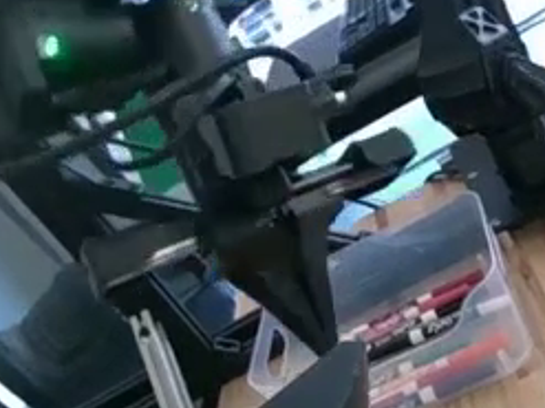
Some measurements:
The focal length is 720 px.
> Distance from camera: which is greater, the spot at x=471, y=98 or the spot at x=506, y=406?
The spot at x=471, y=98, it's more distant.
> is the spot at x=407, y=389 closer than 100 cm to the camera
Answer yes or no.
Yes
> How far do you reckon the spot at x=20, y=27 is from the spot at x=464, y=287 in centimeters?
Best guess: 37.7 cm.
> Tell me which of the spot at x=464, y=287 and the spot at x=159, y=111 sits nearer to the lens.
The spot at x=159, y=111 is closest.
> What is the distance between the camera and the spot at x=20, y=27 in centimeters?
Maybe 35.7 cm.
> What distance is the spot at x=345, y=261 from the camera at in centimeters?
Somewhere near 63.5 cm.
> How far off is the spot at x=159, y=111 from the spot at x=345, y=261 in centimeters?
roughly 29.6 cm
